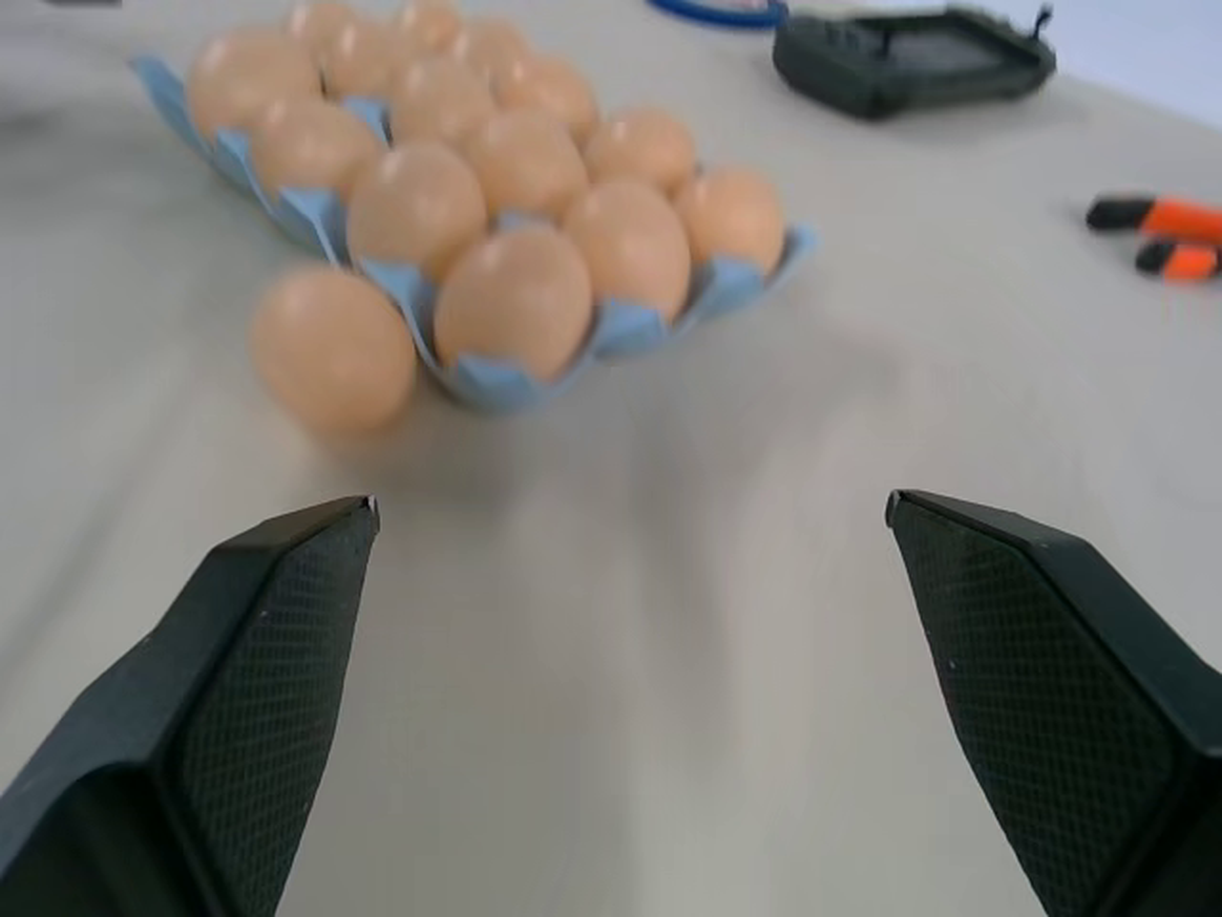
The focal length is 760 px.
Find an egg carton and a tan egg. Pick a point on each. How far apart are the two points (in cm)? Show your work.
Egg carton: pixel (631, 329), depth ≈ 20.3 cm
Tan egg: pixel (333, 352), depth ≈ 17.7 cm
Difference across the image ≈ 7.2 cm
Depth difference = 20.3 - 17.7 = 2.6 cm
Total distance = √(difference across the image² + depth difference²) = √(7.2² + 2.6²) = 7.7 cm
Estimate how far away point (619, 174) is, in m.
0.25
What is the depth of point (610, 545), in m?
0.18
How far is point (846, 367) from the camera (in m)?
0.24
